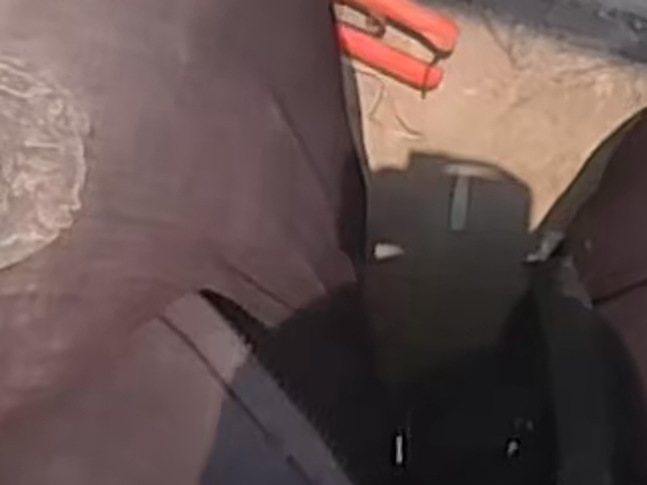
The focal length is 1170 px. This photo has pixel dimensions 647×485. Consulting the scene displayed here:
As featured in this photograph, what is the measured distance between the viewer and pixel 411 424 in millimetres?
452

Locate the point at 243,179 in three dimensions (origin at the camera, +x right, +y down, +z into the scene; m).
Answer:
(-0.025, -0.021, 0.399)

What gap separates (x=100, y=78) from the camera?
0.379 m

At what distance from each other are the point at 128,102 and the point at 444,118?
13.64 inches

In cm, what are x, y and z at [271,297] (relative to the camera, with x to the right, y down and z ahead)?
(-1.6, 1.8, 41.3)

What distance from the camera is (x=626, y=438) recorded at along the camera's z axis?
0.459m

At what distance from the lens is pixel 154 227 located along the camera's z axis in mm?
387

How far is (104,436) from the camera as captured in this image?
36.9cm

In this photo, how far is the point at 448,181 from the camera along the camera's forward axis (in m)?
0.706

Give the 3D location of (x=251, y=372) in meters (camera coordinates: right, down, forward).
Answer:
(-0.020, 0.039, 0.363)

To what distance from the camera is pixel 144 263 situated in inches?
15.24

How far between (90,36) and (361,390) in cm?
16.5

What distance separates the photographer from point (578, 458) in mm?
453

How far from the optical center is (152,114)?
38.4 cm
